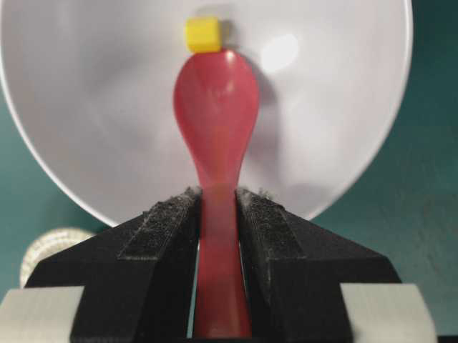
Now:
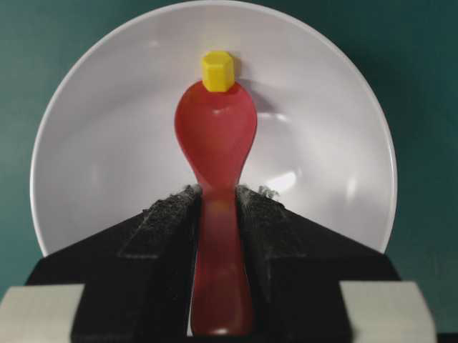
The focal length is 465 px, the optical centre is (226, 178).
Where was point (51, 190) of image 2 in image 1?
[17, 36]
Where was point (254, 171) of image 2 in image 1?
[256, 22]
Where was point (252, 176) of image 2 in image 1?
[255, 28]
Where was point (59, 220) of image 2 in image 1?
[31, 72]
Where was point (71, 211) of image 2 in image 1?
[45, 64]
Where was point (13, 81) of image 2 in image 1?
out of view
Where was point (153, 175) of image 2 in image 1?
[141, 28]
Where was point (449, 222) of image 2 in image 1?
out of view
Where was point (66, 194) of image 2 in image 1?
[37, 42]
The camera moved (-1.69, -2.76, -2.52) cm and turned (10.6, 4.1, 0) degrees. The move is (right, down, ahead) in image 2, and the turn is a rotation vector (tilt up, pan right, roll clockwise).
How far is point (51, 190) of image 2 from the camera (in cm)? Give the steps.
In image 1: (17, 36)
Lens distortion: small
Corrected for the turn = (17, 36) rotated by (-10.6, -4.1, 0) degrees = (-15, 123)
Parallax in y = 123 − 190 = -67 px
Pixels from centre = 123 − 178 = -55 px
Depth = (focal length × move down − pixels from centre × move ahead) / parallax = (465 × (-2.76) − (-55) × (-2.52)) / (-67) = (-1283.4 − 138.6) / (-67) = -1422 / (-67) = 21.2 cm
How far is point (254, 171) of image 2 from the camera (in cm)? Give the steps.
In image 1: (256, 22)
Lens distortion: small
Corrected for the turn = (256, 22) rotated by (-10.6, -4.1, 0) degrees = (222, 113)
Parallax in y = 113 − 171 = -58 px
Pixels from centre = 113 − 178 = -65 px
Depth = (focal length × move down − pixels from centre × move ahead) / parallax = (465 × (-2.76) − (-65) × (-2.52)) / (-58) = (-1283.4 − 163.8) / (-58) = -1447.2 / (-58) = 25.0 cm
